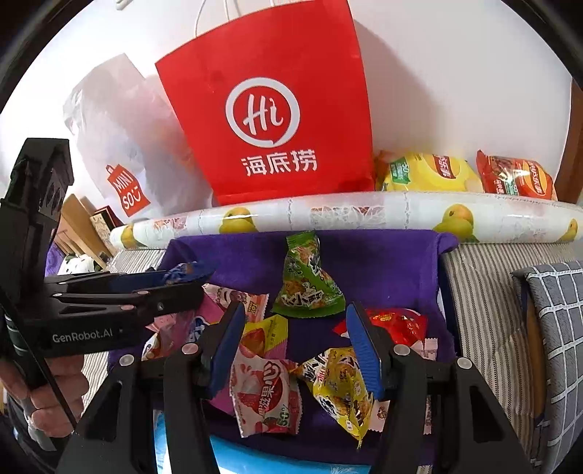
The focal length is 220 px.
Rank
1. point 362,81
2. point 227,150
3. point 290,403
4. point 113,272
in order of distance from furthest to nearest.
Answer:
point 113,272 > point 227,150 > point 362,81 > point 290,403

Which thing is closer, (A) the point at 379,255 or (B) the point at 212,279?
(A) the point at 379,255

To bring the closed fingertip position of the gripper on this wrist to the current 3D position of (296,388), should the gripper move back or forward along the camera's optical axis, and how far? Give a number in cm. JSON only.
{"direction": "forward", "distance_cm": 2.6}

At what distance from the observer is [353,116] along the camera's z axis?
0.633ft

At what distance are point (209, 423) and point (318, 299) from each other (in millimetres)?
138

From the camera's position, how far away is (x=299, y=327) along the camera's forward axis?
7.86 inches

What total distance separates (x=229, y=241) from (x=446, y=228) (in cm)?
25.0

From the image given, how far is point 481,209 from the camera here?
179 mm

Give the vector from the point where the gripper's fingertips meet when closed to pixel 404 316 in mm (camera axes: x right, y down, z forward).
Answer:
(79, 14, 18)

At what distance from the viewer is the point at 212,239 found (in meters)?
0.273

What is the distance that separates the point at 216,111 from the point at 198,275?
0.184m

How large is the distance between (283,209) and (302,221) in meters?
0.024

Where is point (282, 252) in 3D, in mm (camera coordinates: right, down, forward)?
(-15, 4, 253)

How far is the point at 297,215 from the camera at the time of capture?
235 millimetres

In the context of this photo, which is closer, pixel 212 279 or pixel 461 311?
pixel 461 311

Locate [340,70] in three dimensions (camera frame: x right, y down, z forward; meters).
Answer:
(0.042, -0.167, 0.159)

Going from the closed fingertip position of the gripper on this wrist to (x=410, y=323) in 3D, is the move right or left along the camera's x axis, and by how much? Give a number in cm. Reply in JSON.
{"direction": "right", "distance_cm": 8.3}

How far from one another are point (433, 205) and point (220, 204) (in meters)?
0.283

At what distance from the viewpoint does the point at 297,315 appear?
203 mm

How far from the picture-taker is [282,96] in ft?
0.616

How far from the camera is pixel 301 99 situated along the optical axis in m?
0.188

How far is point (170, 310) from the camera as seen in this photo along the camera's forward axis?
0.123m

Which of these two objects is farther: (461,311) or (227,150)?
(227,150)

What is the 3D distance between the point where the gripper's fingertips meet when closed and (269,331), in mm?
60

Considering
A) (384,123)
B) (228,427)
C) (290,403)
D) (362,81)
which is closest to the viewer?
(228,427)

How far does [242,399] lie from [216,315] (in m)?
0.063

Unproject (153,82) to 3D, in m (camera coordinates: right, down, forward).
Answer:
(-0.220, -0.255, 0.221)
